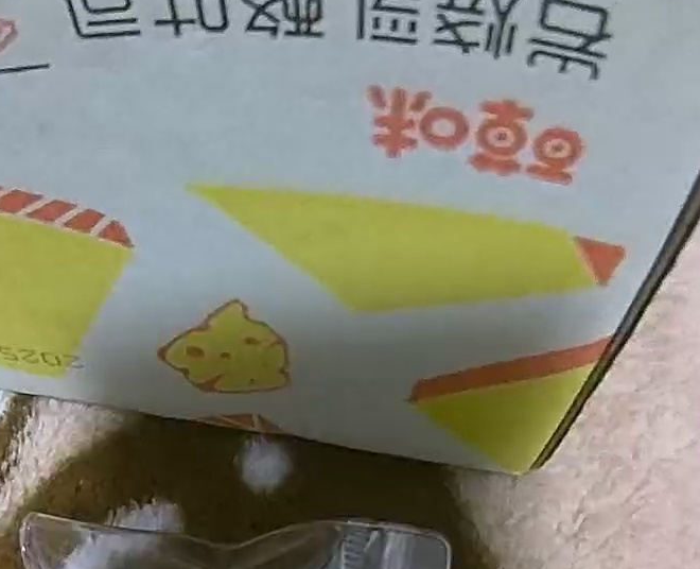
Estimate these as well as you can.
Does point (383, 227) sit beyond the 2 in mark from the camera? Yes
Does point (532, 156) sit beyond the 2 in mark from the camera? Yes
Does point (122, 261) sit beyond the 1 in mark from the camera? Yes
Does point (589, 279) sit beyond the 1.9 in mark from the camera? Yes
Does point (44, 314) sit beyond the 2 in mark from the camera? Yes
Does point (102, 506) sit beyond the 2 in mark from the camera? Yes
